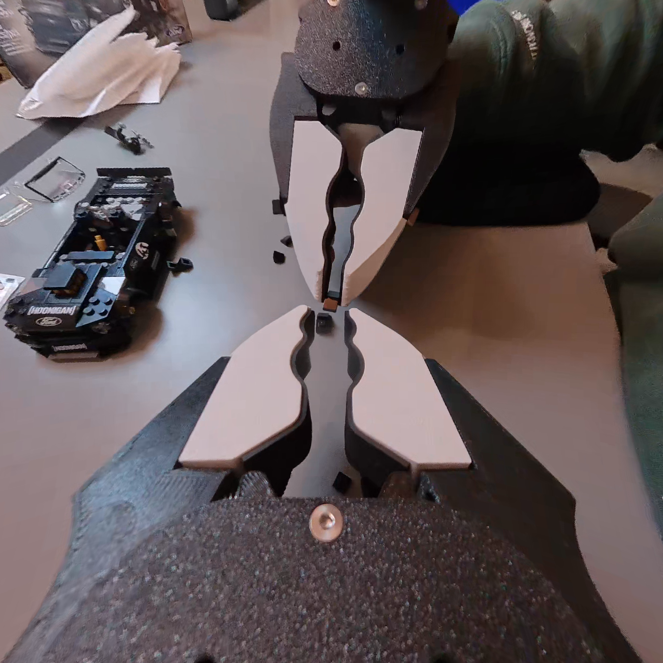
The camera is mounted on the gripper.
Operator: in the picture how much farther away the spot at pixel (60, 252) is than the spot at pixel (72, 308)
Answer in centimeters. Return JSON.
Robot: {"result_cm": 3.0}
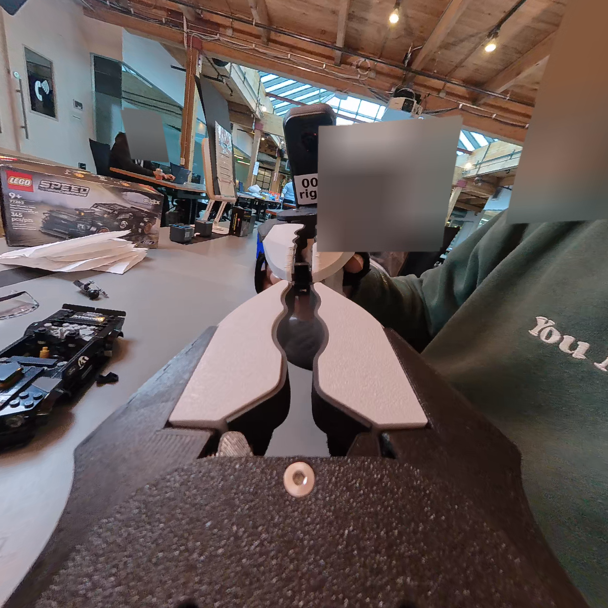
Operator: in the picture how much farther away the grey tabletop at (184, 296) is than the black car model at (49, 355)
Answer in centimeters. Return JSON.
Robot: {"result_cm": 22.7}
